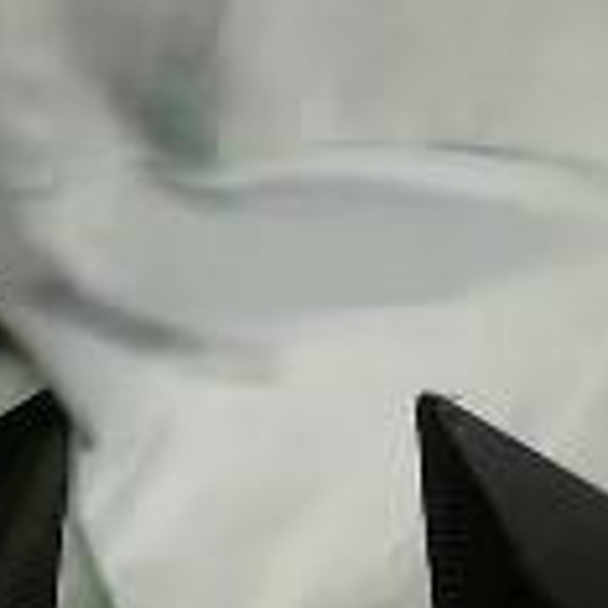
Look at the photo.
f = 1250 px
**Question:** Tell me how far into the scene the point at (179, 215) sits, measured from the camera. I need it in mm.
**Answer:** Maybe 184 mm.

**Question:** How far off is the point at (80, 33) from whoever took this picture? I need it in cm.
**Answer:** That's 15.1 cm.

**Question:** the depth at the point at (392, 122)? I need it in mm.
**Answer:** Close to 200 mm.

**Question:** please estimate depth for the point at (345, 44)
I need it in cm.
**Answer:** The point at (345, 44) sits about 18.1 cm away.

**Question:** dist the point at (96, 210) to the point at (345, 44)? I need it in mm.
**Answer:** About 44 mm apart.

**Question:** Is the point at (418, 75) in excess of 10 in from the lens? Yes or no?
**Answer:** no

